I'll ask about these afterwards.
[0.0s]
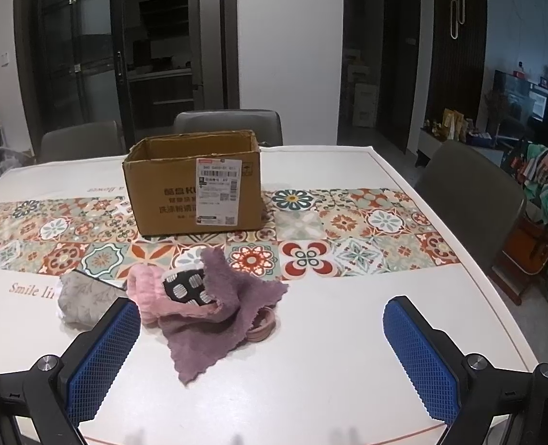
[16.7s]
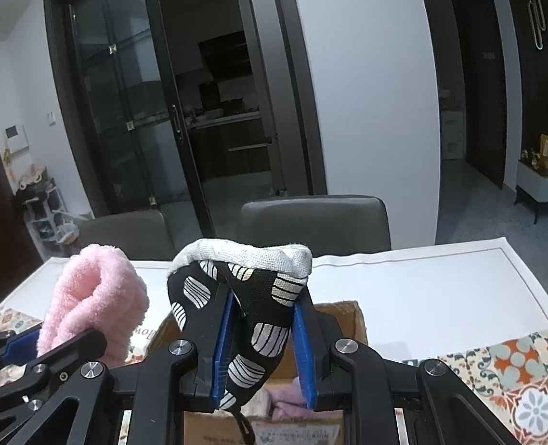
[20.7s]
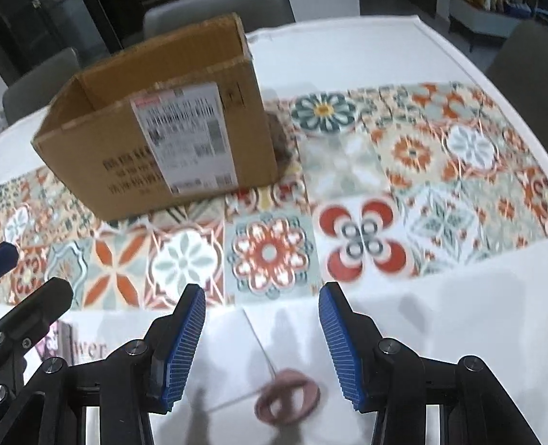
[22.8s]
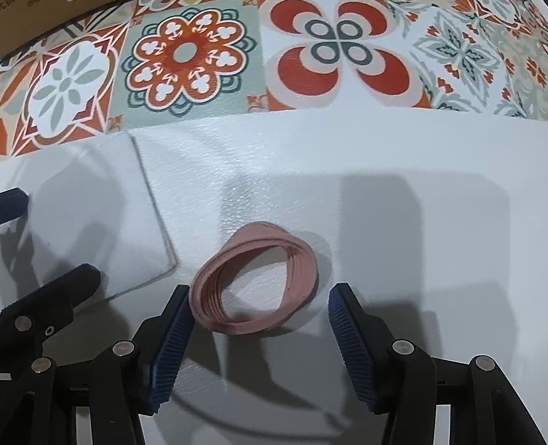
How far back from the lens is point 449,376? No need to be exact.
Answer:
About 7 centimetres.
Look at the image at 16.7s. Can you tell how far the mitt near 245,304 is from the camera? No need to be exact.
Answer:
About 10 centimetres.
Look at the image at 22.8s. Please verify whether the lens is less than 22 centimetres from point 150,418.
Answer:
Yes.
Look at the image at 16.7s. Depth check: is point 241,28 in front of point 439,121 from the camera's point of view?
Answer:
No.
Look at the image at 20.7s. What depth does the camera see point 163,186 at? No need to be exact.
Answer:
About 29 centimetres.
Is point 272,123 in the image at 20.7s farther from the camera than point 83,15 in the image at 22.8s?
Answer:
Yes.
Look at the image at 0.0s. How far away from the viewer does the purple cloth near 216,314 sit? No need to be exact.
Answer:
About 32 centimetres.
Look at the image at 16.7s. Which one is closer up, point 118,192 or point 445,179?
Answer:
Point 118,192.
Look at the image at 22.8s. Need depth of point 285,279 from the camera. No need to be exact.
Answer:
About 12 centimetres.
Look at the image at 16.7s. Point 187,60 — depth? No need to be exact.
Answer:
About 309 centimetres.
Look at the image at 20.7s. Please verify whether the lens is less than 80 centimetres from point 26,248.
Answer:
Yes.
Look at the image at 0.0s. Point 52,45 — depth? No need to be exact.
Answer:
About 129 centimetres.
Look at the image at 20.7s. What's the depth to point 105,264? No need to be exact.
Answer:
About 31 centimetres.
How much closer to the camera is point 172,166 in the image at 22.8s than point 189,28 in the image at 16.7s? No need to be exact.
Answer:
274 centimetres.
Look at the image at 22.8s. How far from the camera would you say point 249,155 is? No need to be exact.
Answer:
About 13 centimetres.
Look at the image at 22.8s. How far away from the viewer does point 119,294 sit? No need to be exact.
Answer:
About 12 centimetres.
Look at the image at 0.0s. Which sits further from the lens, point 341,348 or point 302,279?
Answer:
Point 302,279.
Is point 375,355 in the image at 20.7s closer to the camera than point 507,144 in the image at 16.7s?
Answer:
Yes.
